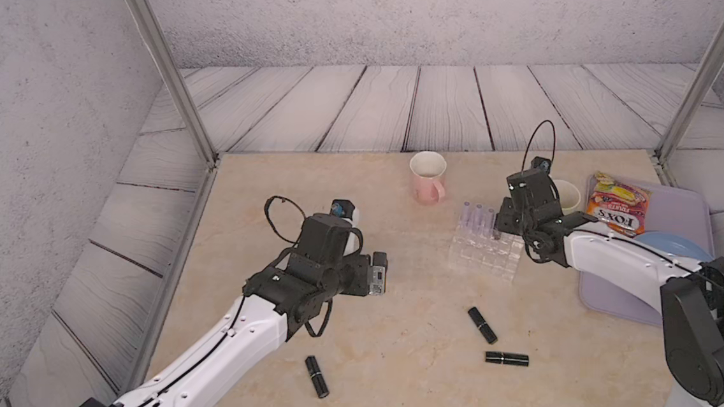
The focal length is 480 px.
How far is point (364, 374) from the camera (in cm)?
87.9
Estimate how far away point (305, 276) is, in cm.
62.8
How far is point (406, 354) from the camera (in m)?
0.90
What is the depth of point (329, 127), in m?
1.21
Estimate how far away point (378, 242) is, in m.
1.07
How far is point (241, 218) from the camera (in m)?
1.12
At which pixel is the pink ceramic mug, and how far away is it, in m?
(429, 167), 1.086 m
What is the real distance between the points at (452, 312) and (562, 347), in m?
0.21
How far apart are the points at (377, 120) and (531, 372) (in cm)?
66.8
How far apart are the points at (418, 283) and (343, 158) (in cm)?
41.4
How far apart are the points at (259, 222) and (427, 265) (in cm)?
39.9
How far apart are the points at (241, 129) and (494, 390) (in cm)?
84.9
